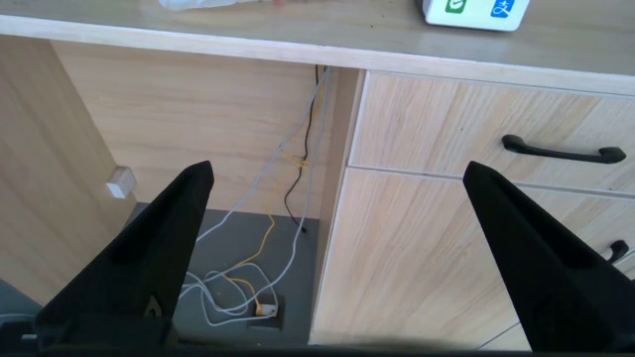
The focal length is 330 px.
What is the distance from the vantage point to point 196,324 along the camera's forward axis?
3.628 ft

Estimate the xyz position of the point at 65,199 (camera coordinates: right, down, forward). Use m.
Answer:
(-0.762, 0.042, 1.008)

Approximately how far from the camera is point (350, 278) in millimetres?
605

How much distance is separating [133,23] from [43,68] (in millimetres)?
848

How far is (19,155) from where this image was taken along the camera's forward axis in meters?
0.85

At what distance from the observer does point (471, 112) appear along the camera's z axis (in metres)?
0.31

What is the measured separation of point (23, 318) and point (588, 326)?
55.59 inches

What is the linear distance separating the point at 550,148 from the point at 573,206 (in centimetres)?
12.0

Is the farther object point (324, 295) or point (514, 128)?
point (324, 295)

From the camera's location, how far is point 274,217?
135.5cm

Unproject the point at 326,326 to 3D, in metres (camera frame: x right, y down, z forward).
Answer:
(0.024, 0.352, 0.832)

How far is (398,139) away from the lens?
0.34 metres

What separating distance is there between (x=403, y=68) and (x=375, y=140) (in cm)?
8.4

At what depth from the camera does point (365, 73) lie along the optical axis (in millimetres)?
285

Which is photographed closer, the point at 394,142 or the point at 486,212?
the point at 486,212

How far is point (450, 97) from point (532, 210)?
0.22 m

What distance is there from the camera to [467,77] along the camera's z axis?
282mm

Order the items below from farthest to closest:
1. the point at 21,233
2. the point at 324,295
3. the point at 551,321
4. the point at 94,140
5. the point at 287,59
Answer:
the point at 94,140 → the point at 21,233 → the point at 324,295 → the point at 287,59 → the point at 551,321

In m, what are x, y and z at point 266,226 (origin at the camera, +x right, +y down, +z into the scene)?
(-0.204, 0.164, 1.335)

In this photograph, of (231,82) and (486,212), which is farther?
(231,82)

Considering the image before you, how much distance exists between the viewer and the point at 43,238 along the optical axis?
3.102ft

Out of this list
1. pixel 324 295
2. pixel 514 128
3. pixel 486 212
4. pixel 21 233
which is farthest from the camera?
pixel 21 233

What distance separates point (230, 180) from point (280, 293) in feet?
1.47
